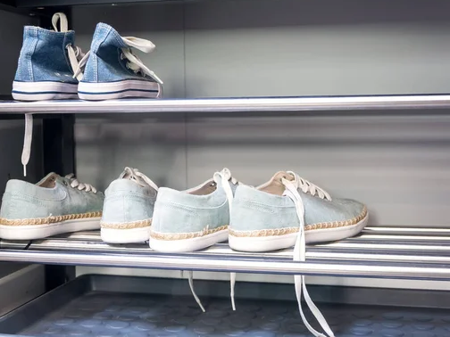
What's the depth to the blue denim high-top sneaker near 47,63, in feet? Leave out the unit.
6.1
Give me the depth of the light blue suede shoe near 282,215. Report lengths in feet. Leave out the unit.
5.7
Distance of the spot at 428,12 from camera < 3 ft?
no
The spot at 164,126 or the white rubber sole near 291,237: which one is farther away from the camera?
spot at 164,126
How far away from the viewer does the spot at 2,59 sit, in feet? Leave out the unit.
6.8
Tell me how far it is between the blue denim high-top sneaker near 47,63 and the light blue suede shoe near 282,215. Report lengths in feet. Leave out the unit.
1.6
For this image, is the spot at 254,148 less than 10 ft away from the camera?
yes
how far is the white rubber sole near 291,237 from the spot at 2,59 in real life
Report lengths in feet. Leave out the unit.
2.3
